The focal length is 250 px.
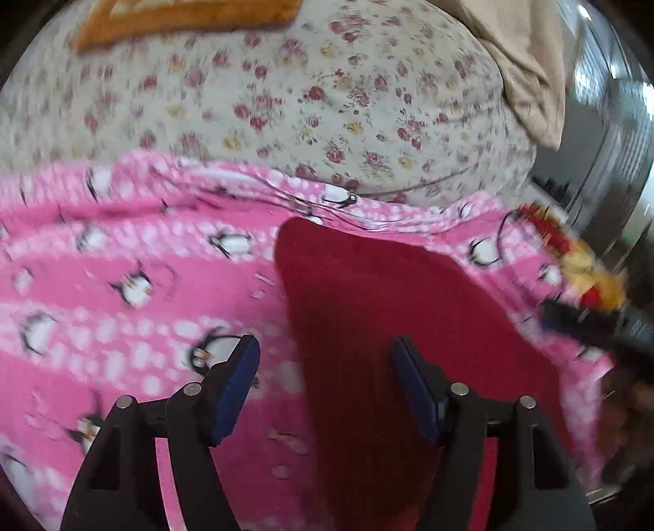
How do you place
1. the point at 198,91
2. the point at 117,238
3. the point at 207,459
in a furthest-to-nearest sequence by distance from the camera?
the point at 198,91 > the point at 117,238 > the point at 207,459

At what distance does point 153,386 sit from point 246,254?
16.0 cm

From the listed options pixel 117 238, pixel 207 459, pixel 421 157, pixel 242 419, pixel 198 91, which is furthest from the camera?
pixel 421 157

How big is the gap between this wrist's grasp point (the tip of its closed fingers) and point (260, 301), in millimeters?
88

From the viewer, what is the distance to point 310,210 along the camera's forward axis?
30.8 centimetres

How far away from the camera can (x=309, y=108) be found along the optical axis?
0.31 m

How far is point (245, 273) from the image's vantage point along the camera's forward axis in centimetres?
22.2

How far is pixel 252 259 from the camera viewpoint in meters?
0.24

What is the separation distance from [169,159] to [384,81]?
345mm

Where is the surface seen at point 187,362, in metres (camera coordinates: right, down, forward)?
(-0.093, 0.058, 0.140)

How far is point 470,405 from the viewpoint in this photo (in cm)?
6.3

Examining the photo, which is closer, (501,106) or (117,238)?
(117,238)

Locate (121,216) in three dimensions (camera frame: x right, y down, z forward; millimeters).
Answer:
(-255, -71, 227)

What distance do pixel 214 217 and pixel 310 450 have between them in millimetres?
255

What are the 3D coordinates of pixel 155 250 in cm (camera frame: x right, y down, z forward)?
(-17.8, -2.4, 21.5)

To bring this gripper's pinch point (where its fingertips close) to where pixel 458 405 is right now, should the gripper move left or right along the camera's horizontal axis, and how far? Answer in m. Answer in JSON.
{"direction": "right", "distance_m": 0.042}

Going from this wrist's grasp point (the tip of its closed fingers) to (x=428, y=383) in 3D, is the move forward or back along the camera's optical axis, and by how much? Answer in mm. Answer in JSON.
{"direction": "back", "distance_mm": 50}

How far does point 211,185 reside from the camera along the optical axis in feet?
0.82

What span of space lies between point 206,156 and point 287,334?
23.6 centimetres

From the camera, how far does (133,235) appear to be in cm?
22.5

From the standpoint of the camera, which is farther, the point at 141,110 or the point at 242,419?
the point at 141,110

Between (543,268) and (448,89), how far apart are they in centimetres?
37.5

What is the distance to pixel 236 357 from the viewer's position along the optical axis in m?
0.09

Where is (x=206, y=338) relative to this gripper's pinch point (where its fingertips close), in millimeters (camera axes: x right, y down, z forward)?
(-85, 11, 28)

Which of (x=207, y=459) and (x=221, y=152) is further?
(x=221, y=152)

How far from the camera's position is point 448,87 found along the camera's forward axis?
348 millimetres

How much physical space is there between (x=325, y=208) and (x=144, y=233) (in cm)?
22.7
